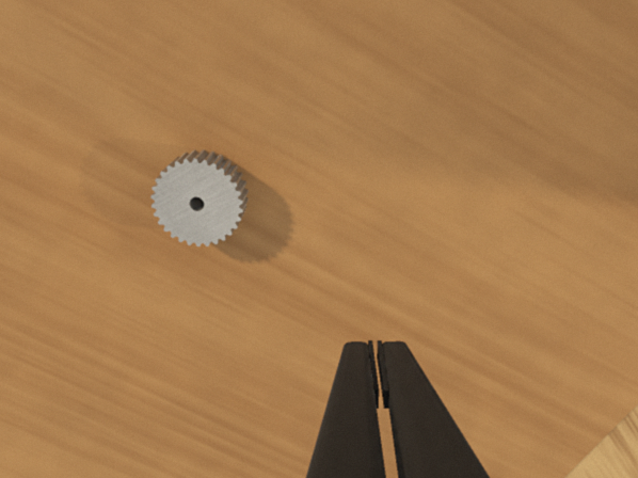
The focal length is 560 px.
Input: I'm wondering how far the gear at <207, 185> is from the spot at <158, 49>. Use cm. Reply in plain English.
Output: Roughly 5.0 centimeters.
Input: I'm wondering how far the spot at <25, 13> is from the spot at <596, 80>. Use cm. Reply in plain English.
Output: Roughly 19.8 centimeters.
Input: I'm wondering how far the spot at <281, 368> is from the spot at <178, 319>. Use cm. Reply in plain English.
Output: Roughly 4.9 centimeters.
Input: I'm wondering how far the spot at <416, 194> is from the spot at <484, 343>. Use cm. Reply in plain English.
Output: Roughly 7.2 centimeters.
Input: Range to the gear at <207, 185> (cm)? Reply in plain English.
Output: It's 19.8 centimeters away.
Input: How far away does the spot at <178, 319> sit from the point where this was shot (cm)? Reply in plain English.
Output: Maybe 23.6 centimeters.
Input: How far away from the viewer does the spot at <416, 194> sit (cm)? Reply in plain English.
Output: Somewhere near 21.1 centimeters.
Input: camera to the spot at <25, 13> distance pls
Use cm. Reply in plain English.
Output: 19.1 centimeters, roughly.
